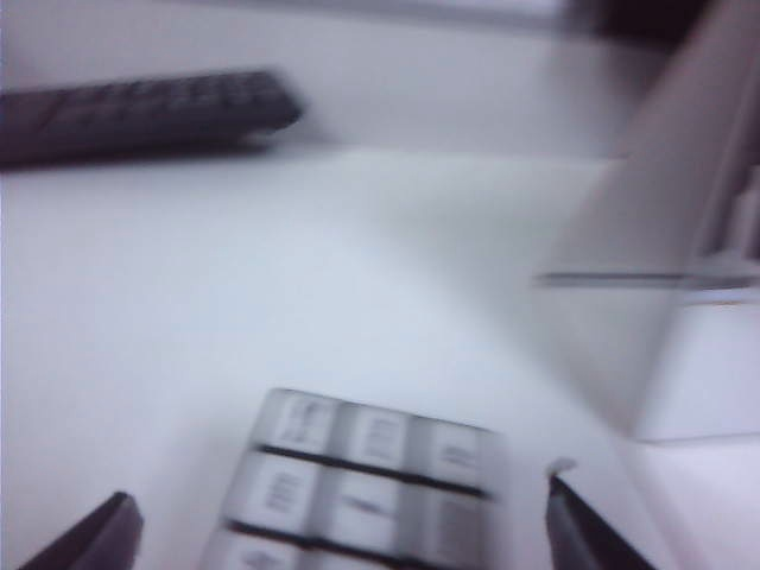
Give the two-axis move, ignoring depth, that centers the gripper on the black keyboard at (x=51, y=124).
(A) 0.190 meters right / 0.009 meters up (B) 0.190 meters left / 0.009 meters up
B
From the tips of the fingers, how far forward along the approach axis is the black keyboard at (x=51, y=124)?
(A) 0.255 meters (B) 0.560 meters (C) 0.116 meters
A
